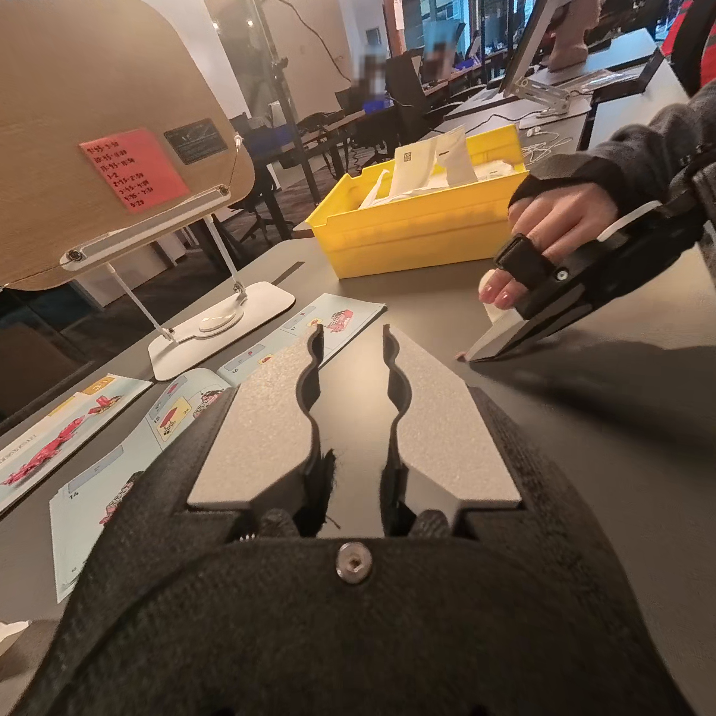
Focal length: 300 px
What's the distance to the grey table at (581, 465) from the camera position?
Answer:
Roughly 0.187 m.
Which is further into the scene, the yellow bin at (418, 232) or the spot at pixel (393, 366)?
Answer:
The yellow bin at (418, 232).
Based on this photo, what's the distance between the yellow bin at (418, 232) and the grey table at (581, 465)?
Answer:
Roughly 0.316 m.
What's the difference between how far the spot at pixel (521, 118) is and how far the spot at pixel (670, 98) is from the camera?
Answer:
Roughly 0.294 m.
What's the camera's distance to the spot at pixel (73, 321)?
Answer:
Roughly 3.191 m.
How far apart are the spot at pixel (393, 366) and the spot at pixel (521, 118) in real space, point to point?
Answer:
Roughly 1.258 m.
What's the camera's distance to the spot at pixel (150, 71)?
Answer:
Roughly 0.369 m.
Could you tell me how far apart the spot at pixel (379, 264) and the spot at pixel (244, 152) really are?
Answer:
Roughly 0.252 m.
